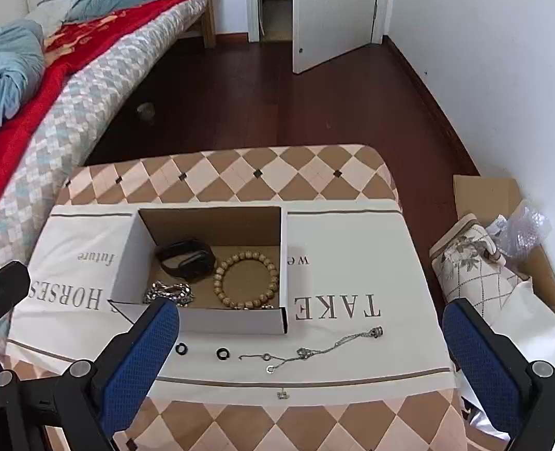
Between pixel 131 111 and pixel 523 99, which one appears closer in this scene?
pixel 523 99

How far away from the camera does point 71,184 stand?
499 millimetres

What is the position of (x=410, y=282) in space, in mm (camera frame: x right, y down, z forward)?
(160, 71, 360)

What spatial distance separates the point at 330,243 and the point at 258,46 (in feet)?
6.43

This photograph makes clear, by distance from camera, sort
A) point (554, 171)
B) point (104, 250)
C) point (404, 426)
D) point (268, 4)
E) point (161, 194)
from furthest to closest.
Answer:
point (268, 4)
point (554, 171)
point (161, 194)
point (104, 250)
point (404, 426)

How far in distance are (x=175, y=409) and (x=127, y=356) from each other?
26.6cm

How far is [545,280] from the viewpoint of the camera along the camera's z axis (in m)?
0.59

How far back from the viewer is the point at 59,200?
477 mm

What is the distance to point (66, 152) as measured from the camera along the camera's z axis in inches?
22.83

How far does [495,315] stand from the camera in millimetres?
548

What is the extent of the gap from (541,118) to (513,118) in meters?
0.14

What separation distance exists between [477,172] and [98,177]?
3.821 feet

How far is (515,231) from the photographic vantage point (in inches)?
26.27

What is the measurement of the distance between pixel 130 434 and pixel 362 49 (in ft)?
7.35

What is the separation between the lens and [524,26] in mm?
575

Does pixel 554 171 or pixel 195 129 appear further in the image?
pixel 195 129

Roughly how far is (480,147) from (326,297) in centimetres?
97.3

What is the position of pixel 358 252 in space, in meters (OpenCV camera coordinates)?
(0.100, 0.034, 0.391)

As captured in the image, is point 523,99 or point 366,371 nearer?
point 366,371

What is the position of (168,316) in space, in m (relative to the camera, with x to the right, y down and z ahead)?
(-0.038, 0.031, 0.103)

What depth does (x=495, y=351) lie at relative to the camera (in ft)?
0.22

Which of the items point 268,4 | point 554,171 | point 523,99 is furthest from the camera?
point 268,4

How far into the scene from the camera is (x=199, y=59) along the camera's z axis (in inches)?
72.47
